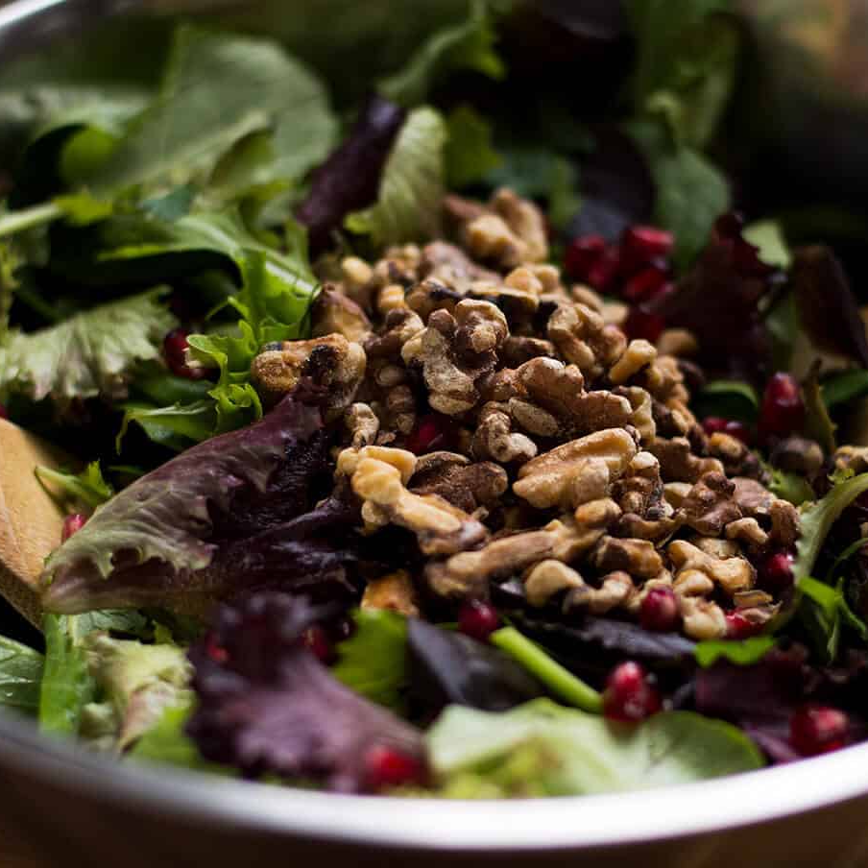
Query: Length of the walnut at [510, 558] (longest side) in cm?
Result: 3.1 centimeters
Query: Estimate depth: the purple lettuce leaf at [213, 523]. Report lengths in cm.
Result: 31.9 centimeters
